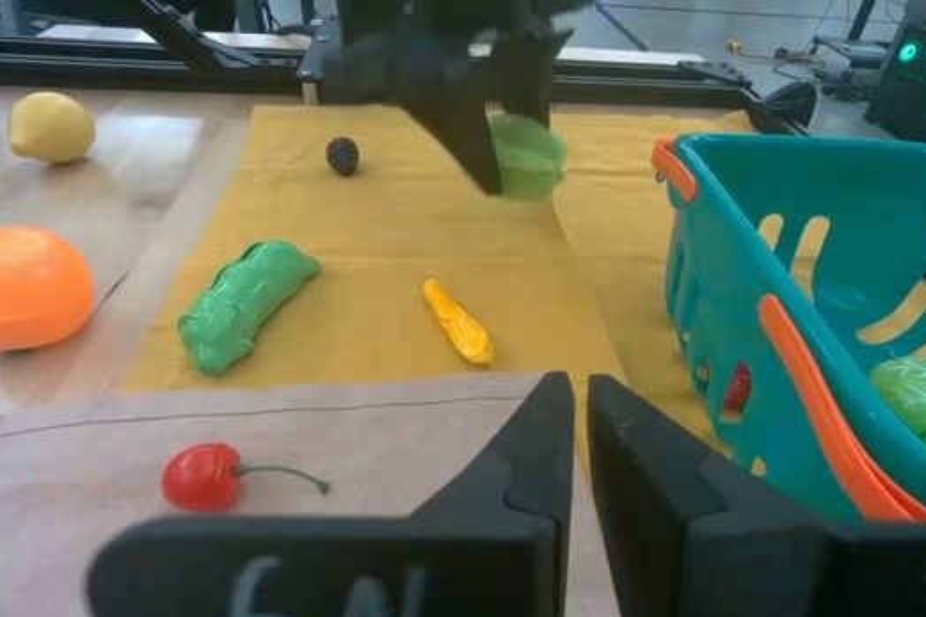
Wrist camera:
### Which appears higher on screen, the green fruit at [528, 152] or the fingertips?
The green fruit at [528, 152]

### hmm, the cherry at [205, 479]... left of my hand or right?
Left

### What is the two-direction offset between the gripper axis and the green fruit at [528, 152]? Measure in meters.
0.007 m left, 0.027 m up

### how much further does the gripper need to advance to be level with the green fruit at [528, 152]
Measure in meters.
0.249 m

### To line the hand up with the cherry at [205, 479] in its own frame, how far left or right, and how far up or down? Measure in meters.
0.121 m left, 0.068 m down

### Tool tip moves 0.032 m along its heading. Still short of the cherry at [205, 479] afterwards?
Yes

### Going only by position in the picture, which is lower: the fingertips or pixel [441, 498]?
Pixel [441, 498]

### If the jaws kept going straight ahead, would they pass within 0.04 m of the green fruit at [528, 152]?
Yes

